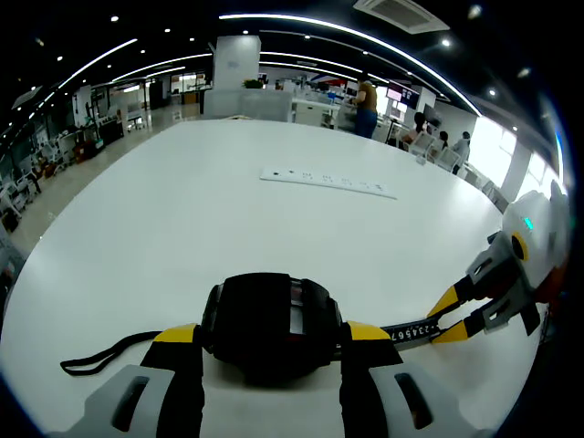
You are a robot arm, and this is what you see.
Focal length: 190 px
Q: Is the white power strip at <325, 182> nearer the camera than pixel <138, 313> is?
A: no
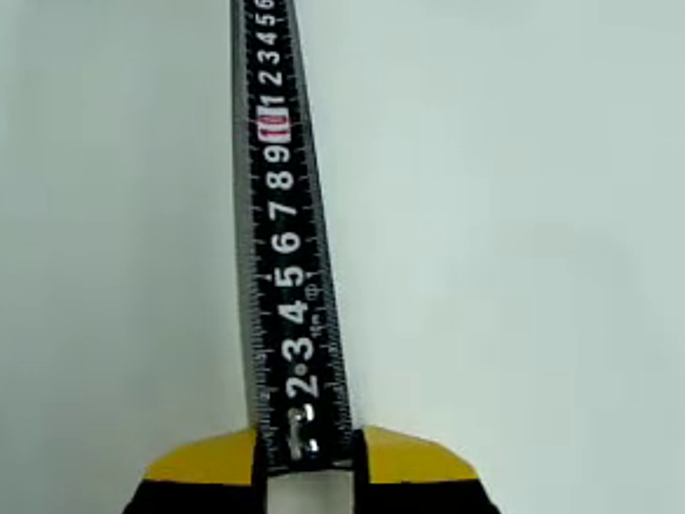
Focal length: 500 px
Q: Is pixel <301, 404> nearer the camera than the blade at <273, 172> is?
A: yes
